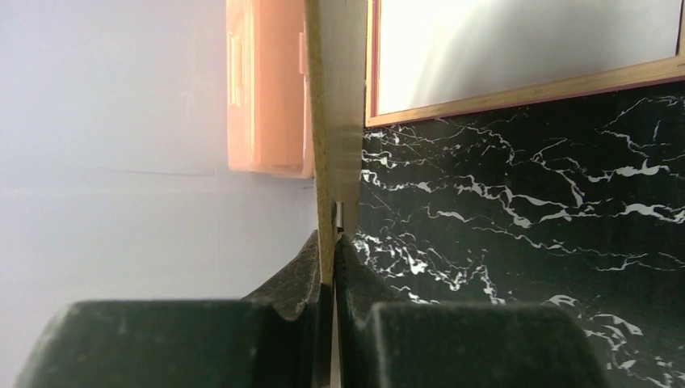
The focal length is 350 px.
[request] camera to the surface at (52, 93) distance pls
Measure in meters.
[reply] Looks like 0.620 m.
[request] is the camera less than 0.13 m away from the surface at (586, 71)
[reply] no
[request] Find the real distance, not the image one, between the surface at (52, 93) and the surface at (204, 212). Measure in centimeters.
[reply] They're about 34.3 cm apart.
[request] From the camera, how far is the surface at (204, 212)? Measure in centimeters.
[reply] The depth is 75.2 cm.
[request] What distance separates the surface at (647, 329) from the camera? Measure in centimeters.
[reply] 29.4 cm, roughly.
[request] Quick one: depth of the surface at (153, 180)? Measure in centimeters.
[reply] Depth: 70.3 cm.
